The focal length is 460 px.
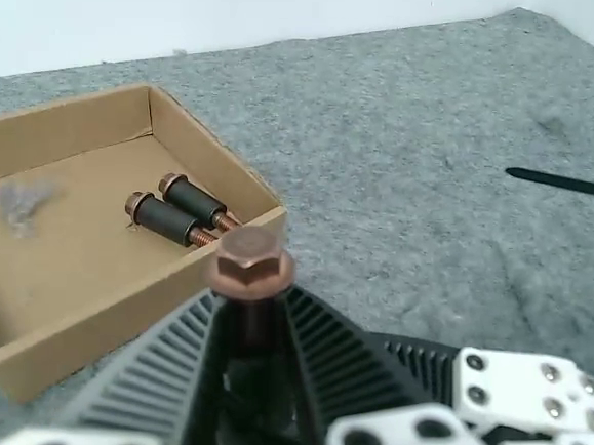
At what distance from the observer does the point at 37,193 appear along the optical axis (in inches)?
11.99

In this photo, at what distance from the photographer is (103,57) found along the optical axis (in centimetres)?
44.4

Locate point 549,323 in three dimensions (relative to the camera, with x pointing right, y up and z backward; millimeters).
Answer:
(158, -63, -293)

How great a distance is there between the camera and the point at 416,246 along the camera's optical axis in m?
0.32

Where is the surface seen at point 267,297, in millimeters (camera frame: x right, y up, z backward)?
(-7, -19, -114)

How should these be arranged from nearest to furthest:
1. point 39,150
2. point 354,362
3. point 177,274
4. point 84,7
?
point 354,362
point 177,274
point 39,150
point 84,7

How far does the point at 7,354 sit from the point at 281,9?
0.42 metres

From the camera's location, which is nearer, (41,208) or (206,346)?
(206,346)

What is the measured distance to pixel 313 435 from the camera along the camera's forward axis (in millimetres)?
77

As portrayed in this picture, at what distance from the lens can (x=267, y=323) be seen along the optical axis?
11.8 centimetres

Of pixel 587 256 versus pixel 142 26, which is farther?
pixel 142 26

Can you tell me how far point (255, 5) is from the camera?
0.48 meters

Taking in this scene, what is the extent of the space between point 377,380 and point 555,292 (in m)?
0.27

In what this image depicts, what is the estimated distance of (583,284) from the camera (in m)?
0.31

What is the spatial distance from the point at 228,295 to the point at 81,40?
40.3 centimetres

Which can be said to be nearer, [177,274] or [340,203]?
[177,274]

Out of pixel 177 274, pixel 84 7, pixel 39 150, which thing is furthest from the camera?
pixel 84 7

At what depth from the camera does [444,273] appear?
30.8 cm

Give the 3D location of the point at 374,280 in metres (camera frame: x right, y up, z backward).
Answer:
(0.051, -0.038, -0.300)

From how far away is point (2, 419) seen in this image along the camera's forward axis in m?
0.21

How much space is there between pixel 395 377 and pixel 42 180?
11.87 inches

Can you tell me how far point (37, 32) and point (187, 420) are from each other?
43.4 centimetres

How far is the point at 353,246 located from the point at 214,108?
0.612 ft
